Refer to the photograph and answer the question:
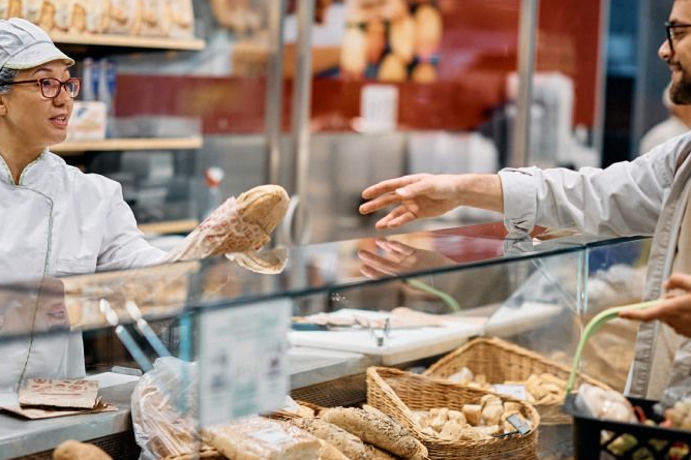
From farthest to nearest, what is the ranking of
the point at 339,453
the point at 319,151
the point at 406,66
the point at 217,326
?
the point at 406,66 → the point at 319,151 → the point at 339,453 → the point at 217,326

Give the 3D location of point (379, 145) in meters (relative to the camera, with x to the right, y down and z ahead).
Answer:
(0.23, -0.57, 9.48)

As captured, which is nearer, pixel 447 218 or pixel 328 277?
pixel 328 277

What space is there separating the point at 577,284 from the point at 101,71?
3.54 metres

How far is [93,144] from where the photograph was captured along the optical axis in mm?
6106

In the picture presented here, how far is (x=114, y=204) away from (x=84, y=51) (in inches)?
114

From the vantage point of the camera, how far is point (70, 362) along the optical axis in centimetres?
246

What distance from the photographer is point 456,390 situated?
3495 millimetres

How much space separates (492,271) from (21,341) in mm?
1311

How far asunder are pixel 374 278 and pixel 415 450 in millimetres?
847

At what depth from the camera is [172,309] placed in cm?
200

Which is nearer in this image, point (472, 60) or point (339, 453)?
point (339, 453)

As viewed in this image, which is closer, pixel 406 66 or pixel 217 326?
pixel 217 326

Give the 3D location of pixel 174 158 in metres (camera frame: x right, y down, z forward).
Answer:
(-0.80, -0.33, 6.61)

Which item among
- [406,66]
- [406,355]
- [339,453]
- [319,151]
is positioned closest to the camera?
[339,453]

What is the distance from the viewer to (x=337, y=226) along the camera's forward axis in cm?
882

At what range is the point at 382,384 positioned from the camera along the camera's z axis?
10.8 feet

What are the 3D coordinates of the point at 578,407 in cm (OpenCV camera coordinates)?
(36, 28, 216)

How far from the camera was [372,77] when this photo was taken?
10495 millimetres

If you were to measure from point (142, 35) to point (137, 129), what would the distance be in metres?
0.43

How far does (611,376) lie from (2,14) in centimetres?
289

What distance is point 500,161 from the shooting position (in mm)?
10846

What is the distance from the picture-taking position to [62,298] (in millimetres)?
2078
